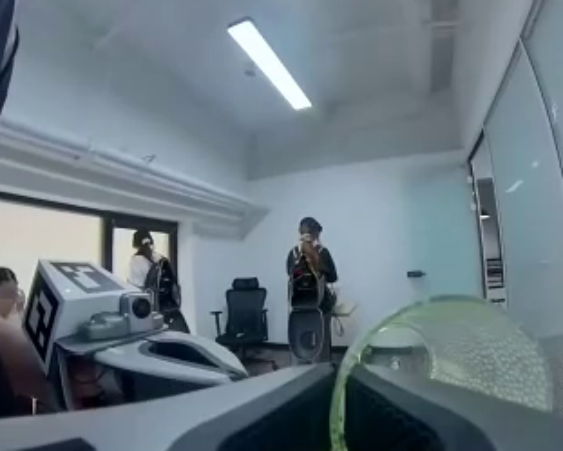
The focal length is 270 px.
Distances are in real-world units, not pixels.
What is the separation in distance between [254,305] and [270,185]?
1.762 metres

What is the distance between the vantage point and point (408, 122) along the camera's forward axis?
334.8 centimetres

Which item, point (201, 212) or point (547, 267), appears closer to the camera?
point (547, 267)

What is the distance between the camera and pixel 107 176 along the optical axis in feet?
8.136

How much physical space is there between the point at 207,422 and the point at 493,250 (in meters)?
3.534

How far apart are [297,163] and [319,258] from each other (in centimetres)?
191.4

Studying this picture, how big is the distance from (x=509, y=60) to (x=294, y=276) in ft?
7.957

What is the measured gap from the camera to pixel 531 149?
3.863 ft

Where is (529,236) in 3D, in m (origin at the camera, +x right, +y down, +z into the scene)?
(1.589, 0.061, 1.320)

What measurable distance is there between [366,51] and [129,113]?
8.650 feet

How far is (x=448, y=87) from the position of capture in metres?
3.159

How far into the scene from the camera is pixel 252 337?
3174 mm

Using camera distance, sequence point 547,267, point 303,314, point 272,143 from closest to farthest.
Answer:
point 547,267
point 303,314
point 272,143

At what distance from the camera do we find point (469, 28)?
1.811m

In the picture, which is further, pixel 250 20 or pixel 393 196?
pixel 393 196

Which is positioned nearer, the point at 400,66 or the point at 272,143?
the point at 400,66

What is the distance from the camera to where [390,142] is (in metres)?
3.427

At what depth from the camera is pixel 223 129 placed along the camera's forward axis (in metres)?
3.963

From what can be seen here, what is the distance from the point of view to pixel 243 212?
413.4 cm

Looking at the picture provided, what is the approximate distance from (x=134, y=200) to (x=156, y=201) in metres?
0.234

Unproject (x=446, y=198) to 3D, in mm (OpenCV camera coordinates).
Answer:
(2019, -357, 2980)

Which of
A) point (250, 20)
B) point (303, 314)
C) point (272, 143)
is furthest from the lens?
point (272, 143)

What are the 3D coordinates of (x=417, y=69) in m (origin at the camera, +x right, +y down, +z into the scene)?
(1.613, -1.994, 2.892)
